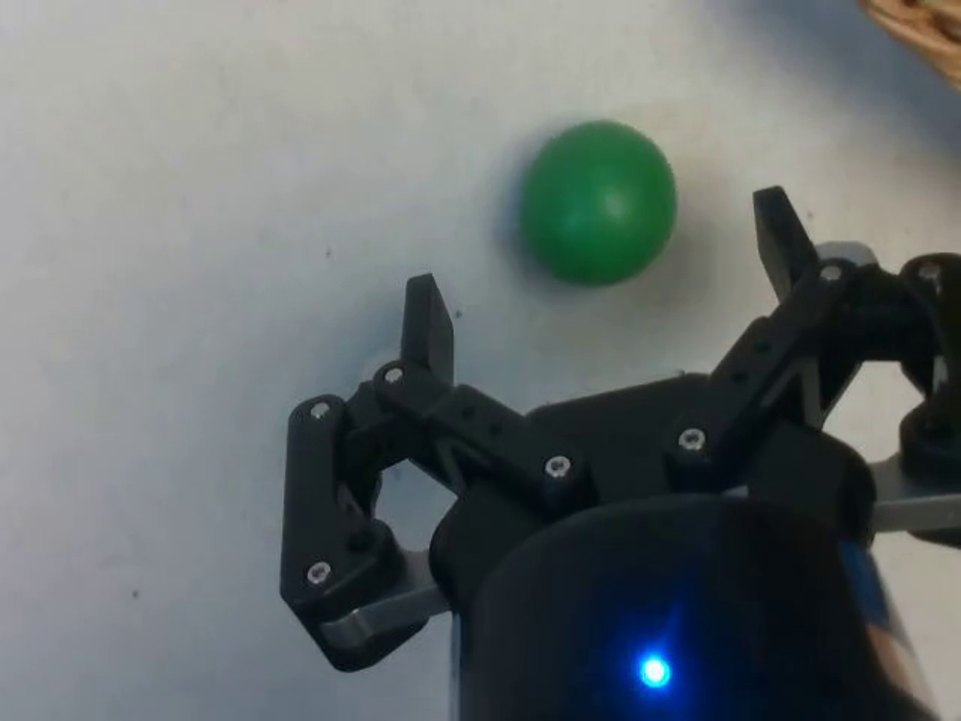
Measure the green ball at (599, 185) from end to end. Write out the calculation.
True size ≈ 4.3 cm
Edges: (599, 122), (599, 284)
Size in pixels = 284 − 122 = 162 px
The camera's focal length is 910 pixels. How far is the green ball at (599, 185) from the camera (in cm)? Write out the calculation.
Depth = focal length × true size / size in pixels = 910 × 4.3 / 162 = 24.2 cm
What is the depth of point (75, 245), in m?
0.275
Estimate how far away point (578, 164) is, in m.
0.236
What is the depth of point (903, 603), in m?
0.366
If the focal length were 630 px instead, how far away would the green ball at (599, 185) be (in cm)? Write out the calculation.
Depth = focal length × true size / size in pixels = 630 × 4.3 / 162 = 16.7 cm
